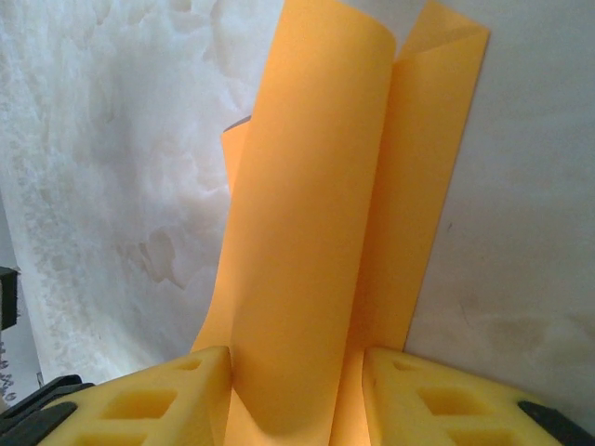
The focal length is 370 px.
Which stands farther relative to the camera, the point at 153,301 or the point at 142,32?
the point at 153,301

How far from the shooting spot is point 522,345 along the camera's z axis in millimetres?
68

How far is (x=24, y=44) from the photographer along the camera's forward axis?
0.28m

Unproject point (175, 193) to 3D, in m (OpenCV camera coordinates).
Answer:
(-0.051, -0.014, 0.152)

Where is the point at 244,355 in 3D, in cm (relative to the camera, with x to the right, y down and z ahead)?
(-1.4, 3.3, 9.3)

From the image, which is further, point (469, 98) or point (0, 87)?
point (0, 87)

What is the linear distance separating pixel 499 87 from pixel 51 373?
2.062 feet

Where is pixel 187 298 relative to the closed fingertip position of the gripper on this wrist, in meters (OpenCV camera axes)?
(-0.050, -0.003, 0.069)

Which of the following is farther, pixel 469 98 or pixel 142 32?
pixel 142 32

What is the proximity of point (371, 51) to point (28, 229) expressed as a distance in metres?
0.48

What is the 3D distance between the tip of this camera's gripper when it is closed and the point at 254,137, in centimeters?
6.0

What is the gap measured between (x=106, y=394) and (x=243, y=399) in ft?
0.12

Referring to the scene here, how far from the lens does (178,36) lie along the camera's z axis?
129mm

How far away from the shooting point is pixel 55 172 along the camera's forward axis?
0.29 meters

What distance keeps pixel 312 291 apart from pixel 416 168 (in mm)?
36

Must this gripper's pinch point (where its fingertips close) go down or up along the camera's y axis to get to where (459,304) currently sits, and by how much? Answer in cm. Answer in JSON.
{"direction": "up", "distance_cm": 1.9}

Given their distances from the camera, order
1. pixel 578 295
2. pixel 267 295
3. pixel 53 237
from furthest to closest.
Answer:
pixel 53 237
pixel 267 295
pixel 578 295

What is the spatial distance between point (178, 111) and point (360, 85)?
88 millimetres

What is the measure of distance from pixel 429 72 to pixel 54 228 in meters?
0.35

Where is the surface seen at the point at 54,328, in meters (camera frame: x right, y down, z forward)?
(-0.288, 0.120, 0.429)

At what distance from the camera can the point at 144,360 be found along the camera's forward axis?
220mm

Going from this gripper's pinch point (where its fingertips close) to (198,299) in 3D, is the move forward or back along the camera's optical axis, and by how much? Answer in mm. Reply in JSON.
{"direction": "forward", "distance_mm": 62}

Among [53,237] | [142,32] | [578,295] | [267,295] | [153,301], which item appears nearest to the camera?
[578,295]

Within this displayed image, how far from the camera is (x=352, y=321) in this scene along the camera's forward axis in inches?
3.50

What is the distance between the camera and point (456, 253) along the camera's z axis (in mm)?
74

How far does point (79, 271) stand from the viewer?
290 millimetres

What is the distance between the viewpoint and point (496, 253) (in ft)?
0.22
